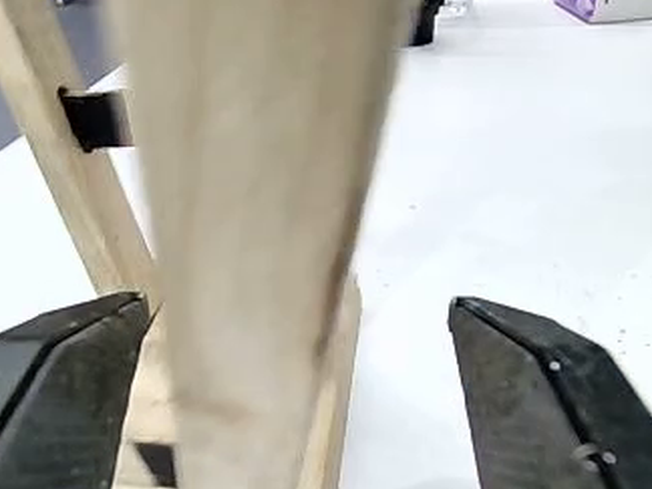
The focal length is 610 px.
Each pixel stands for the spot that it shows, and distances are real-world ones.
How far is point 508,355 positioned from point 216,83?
0.049 m

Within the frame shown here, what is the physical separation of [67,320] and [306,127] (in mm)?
45

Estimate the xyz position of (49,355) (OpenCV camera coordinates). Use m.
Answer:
(-0.032, 0.013, 0.070)

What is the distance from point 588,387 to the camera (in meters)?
0.066

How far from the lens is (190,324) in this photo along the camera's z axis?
0.257ft

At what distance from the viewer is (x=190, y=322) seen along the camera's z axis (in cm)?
7.8

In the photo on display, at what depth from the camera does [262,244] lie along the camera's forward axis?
0.223 ft

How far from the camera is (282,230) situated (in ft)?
0.219

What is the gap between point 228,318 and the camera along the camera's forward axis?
0.076 meters

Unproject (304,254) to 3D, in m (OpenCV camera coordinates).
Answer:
(-0.002, 0.001, 0.068)

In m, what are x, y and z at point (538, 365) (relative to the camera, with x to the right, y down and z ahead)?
(0.025, 0.014, 0.071)

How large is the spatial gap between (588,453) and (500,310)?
0.031 meters

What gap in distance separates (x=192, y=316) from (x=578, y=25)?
2.861 ft

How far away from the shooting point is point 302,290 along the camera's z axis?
72mm

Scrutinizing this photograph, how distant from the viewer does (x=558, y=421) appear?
6.4 centimetres

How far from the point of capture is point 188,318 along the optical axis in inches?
3.05
